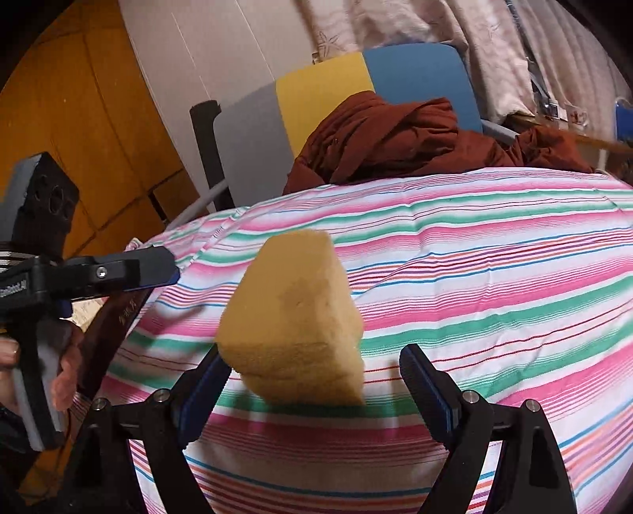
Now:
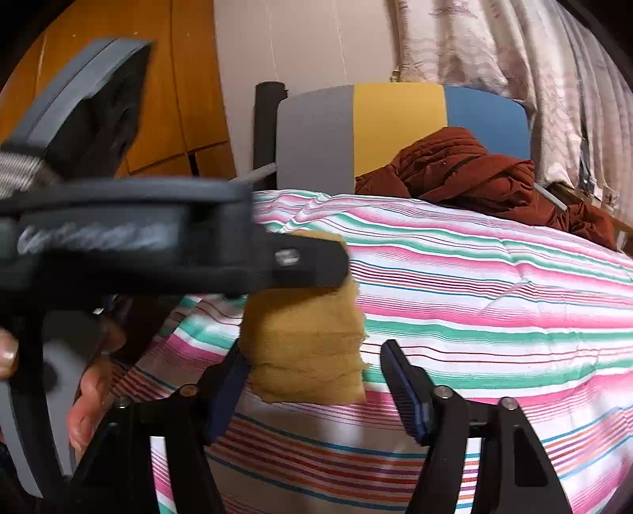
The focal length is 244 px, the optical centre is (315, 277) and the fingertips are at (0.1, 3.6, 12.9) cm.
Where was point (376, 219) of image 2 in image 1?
[268, 226]
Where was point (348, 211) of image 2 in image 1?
[242, 227]
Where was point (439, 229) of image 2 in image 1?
[330, 216]
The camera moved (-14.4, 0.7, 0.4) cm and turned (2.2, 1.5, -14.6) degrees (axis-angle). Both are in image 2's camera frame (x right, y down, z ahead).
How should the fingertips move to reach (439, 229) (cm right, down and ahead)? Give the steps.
In image 1: (330, 216)
Lens distortion: too large to triangulate
Depth by eye: about 29.9 cm
Right of the camera: about 17.0 cm
Down from the camera: about -6.5 cm
Offset = (right, down, depth) - fingertips = (17.0, -6.5, 29.9) - (0.1, 3.6, 12.9) = (16.9, -10.1, 17.0) cm
Between the fingers? no
